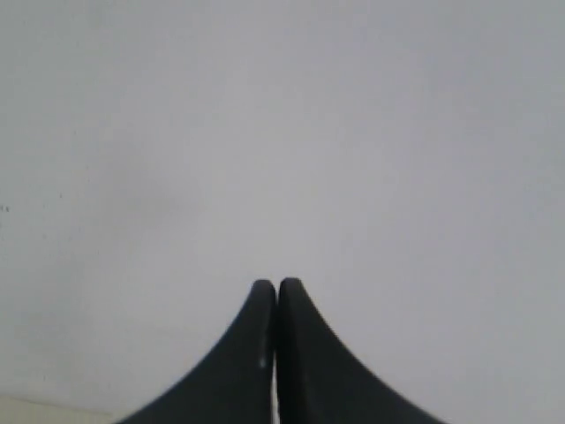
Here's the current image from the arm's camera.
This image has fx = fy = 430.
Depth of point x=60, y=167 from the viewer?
64.4 cm.
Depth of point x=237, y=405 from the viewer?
6.4 cm.
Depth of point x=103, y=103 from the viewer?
62.0 cm.
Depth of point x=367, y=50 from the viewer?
56.6 cm.
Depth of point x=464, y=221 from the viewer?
59.4 cm.
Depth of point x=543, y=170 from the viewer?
57.3 cm.
